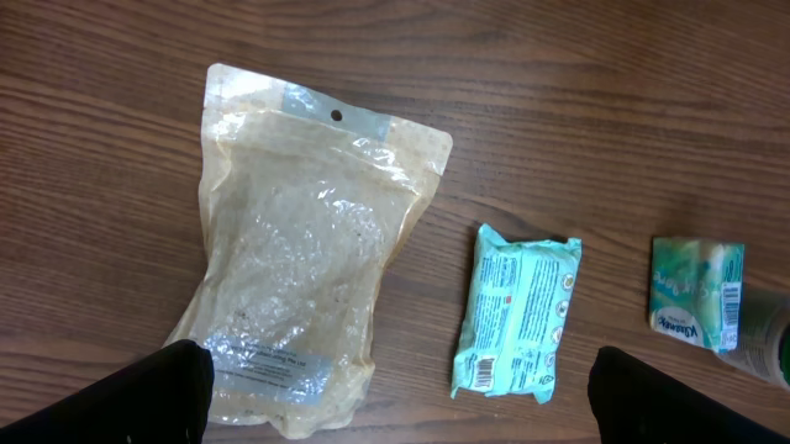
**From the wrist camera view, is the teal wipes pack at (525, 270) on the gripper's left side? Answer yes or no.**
no

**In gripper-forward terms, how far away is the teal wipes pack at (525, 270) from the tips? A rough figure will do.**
The teal wipes pack at (525, 270) is 0.16 m ahead.

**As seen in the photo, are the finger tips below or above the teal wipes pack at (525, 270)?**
In the photo, the finger tips are below the teal wipes pack at (525, 270).

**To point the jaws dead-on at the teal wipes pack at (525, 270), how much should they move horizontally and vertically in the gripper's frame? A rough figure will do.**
To center the teal wipes pack at (525, 270) on the tool axis, the gripper moves 0.09 m right and 0.08 m down.

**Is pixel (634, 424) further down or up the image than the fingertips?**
In the image, pixel (634, 424) appears further down.

